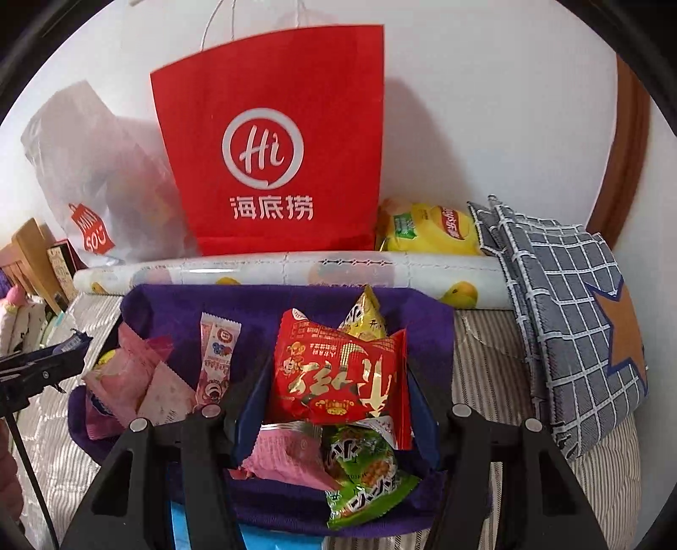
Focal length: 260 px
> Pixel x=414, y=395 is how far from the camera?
8.8 cm
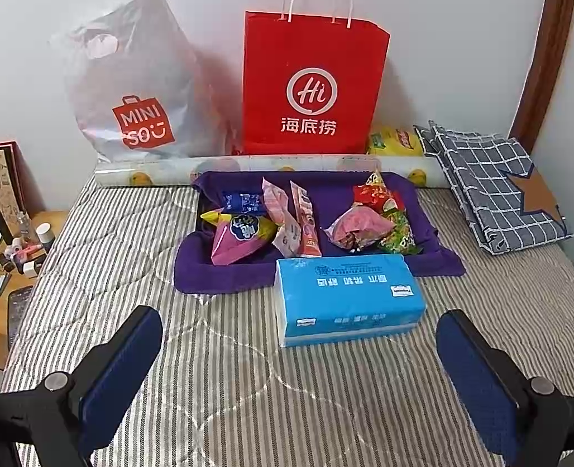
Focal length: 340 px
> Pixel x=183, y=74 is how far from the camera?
46.7 cm
